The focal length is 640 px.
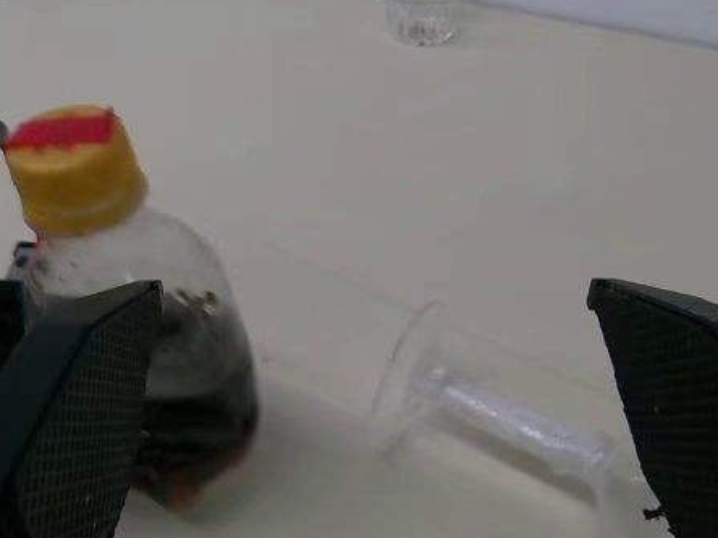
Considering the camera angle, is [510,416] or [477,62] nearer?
[510,416]

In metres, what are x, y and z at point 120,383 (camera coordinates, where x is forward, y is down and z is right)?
(0.082, 0.015, -0.031)

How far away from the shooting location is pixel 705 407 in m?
0.078

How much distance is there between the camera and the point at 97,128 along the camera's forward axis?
0.144m

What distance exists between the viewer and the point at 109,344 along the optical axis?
0.078 meters

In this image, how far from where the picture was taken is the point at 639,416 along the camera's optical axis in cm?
9.3

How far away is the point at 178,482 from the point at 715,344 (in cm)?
20.4

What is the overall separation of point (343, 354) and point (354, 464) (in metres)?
0.061

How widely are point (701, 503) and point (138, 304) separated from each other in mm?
76

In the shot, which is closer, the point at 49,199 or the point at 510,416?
the point at 49,199

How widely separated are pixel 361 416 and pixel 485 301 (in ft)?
0.328

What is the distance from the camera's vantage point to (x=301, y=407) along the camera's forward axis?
1.007 ft

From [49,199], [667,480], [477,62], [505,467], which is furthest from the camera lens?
[477,62]

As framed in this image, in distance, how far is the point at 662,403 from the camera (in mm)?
87

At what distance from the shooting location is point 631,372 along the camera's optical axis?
9.5 cm

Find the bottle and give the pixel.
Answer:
(196,349)

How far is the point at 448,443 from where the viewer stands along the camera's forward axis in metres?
0.294

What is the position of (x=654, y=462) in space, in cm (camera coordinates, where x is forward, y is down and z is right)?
(8.9, 2.6, 3.9)
